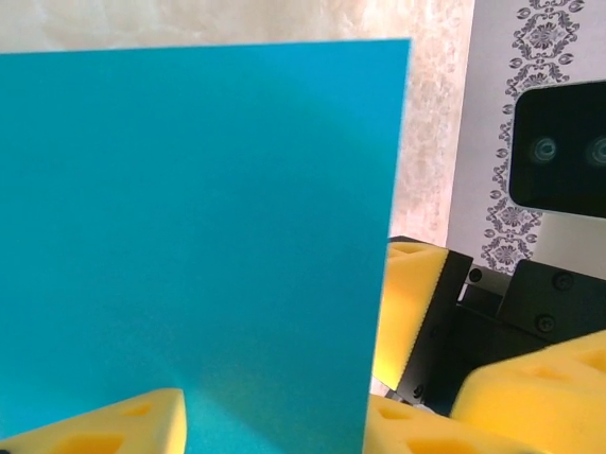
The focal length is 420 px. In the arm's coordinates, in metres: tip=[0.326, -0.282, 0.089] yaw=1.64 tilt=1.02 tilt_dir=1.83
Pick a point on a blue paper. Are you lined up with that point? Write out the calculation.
Blue paper: pixel (169, 214)
Spot straight below the gripper: (266, 410)
Gap right in the image ≈ -0.009 m
Gap up in the image ≈ 0.045 m
Image right, in the arm's axes = (cos(yaw), sin(yaw)) = (cos(1.64), sin(1.64)) = (-0.069, 0.998)
Image up, in the arm's axes = (-sin(yaw), cos(yaw)) = (-0.998, -0.069)
Move = gap right × image right + gap up × image up = -0.009 × (-0.069, 0.998) + 0.045 × (-0.998, -0.069) = (-0.044, -0.012) m
Goal = tip + move = (0.326, -0.282) + (-0.044, -0.012) = (0.282, -0.294) m
Length of the move = √((-0.044)² + (-0.012)²) = 0.046 m
Lined up (within 0.02 m)? 0.046 ≥ 0.02, so no
